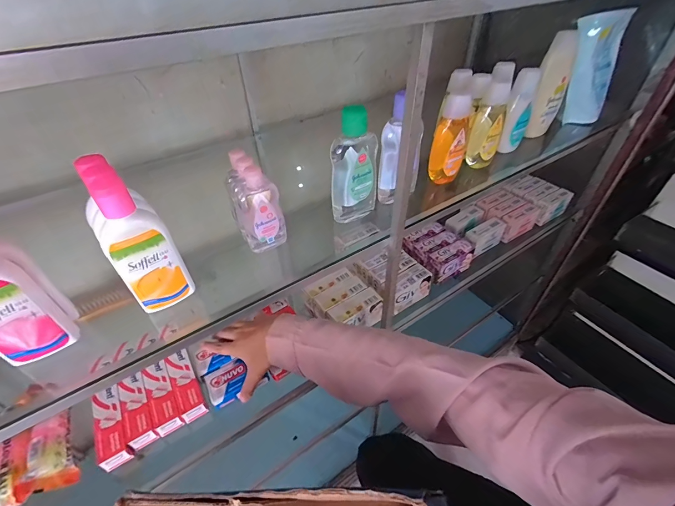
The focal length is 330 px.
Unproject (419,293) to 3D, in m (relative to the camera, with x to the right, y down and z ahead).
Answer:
(0.145, 0.072, 0.577)

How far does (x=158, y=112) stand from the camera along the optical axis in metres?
0.58

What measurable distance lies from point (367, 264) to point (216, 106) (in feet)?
1.34

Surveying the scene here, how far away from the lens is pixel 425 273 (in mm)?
574

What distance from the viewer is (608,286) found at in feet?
3.61

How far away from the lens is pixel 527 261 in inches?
38.19

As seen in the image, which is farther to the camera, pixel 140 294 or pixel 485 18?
pixel 485 18

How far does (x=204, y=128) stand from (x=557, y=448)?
68.5cm

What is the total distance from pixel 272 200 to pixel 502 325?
3.559 feet

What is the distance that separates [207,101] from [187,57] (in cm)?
7.2

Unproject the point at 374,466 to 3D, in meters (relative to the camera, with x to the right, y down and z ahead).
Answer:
(0.060, 0.339, 0.517)

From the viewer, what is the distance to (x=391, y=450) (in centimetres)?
52.3

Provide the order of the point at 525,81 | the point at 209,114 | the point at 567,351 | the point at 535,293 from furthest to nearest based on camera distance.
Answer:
the point at 567,351
the point at 535,293
the point at 209,114
the point at 525,81

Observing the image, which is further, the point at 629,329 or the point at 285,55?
the point at 629,329

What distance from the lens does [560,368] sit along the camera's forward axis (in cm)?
104.2

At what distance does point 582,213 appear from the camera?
2.661ft

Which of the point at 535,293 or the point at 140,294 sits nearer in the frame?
the point at 140,294

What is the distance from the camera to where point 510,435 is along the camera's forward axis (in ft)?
0.81

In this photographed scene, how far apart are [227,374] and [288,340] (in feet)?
0.45

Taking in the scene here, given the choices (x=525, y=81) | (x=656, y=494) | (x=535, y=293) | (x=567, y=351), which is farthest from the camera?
(x=567, y=351)

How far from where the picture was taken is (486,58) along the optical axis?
2.671 ft

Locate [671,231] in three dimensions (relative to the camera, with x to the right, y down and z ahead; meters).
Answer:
(0.903, -0.059, 0.881)

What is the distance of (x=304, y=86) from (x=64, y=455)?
29.72 inches
